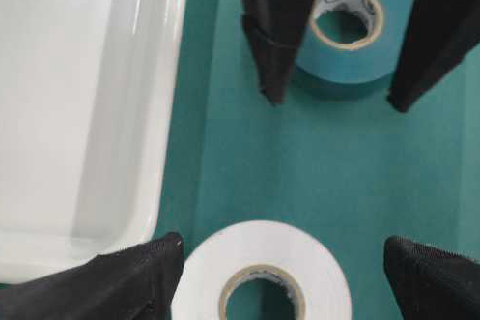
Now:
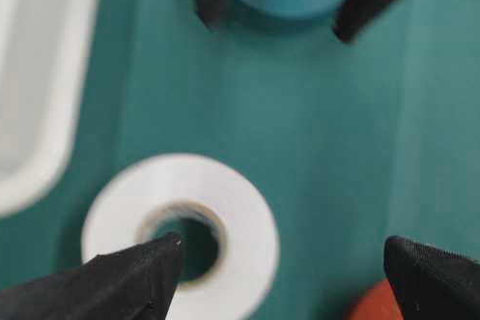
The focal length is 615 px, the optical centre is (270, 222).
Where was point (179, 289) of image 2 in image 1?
out of view
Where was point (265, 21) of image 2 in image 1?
[330, 92]
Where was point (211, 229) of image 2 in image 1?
[287, 291]
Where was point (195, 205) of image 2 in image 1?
[271, 267]
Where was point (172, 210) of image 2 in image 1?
[250, 273]
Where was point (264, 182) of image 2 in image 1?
[334, 244]
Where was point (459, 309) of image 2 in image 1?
on the gripper
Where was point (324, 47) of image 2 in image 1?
[387, 113]
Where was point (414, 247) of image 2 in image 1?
on the gripper
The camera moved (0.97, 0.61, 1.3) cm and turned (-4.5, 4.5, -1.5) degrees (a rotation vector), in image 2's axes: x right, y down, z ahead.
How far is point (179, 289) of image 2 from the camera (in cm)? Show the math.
In image 1: out of view, so can't triangulate
Depth ≈ 23.8 cm
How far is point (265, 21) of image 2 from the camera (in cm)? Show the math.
In image 1: (330, 92)
Lens distortion: small
Corrected for the turn = (330, 92) rotated by (4.5, -4.5, 1.5) degrees = (286, 42)
Shift in x = 286 − 265 = 21 px
Pixels from centre = 286 − 270 = 16 px
Depth = (focal length × move right − pixels from centre × move ahead) / shift = (615 × 0.97 − 16 × 1.3) / 21 = (596.55 − 20.8) / 21 = 575.75 / 21 = 27.4 cm
